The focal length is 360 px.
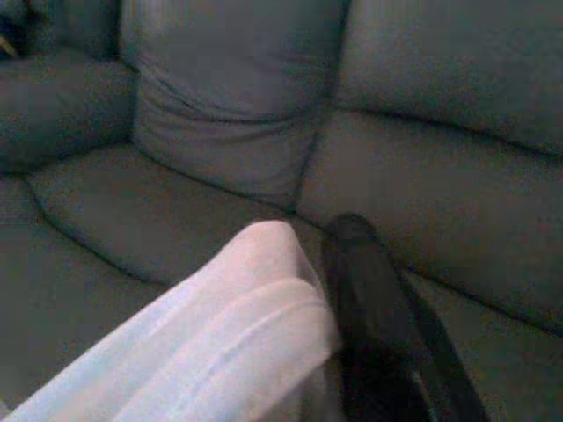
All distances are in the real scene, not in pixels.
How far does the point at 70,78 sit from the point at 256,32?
1.611ft

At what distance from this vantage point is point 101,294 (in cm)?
53.5

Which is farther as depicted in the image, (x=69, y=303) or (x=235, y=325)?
(x=69, y=303)

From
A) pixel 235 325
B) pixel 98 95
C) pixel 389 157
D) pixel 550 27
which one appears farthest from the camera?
pixel 98 95

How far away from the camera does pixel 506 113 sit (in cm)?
50.9

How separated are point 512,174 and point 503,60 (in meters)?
0.169

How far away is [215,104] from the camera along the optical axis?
684mm

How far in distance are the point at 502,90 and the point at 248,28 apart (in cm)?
41.1

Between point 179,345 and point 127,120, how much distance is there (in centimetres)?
91.0

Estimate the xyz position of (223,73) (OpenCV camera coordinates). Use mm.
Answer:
(-103, -244, 654)

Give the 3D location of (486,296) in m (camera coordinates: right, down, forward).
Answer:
(0.320, 0.141, 0.540)

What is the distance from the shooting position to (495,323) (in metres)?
0.539

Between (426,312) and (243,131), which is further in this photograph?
(243,131)

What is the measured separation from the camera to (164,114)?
740 mm

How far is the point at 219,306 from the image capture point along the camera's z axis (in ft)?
0.218

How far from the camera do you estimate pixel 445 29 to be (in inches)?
19.67

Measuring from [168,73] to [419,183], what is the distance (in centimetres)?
52.2

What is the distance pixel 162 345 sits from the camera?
0.065 metres

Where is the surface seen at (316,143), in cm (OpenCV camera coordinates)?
(7.0, -11.8, 67.5)

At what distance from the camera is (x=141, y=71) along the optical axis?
2.496 feet

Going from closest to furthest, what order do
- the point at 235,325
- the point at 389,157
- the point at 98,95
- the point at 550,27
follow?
the point at 235,325, the point at 550,27, the point at 389,157, the point at 98,95

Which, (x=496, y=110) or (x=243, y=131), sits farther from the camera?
(x=243, y=131)

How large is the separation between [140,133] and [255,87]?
1.090 feet
